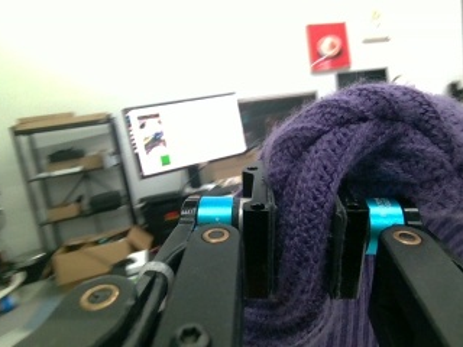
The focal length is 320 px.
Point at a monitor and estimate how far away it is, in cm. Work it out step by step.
Pixel: (184, 132)
Endpoints: (130, 144), (238, 118)
Size in pixels = √((238 − 130)² + (144 − 118)²) = 111 px
Real size ≈ 60.4 cm
Distance = focal length × real size / size in pixels = 320 × 60.4 / 111 = 174.1 cm
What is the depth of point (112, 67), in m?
2.777
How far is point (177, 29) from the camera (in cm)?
291.0
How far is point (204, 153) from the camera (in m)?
1.743
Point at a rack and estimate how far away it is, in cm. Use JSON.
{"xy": [48, 177], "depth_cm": 259.7}
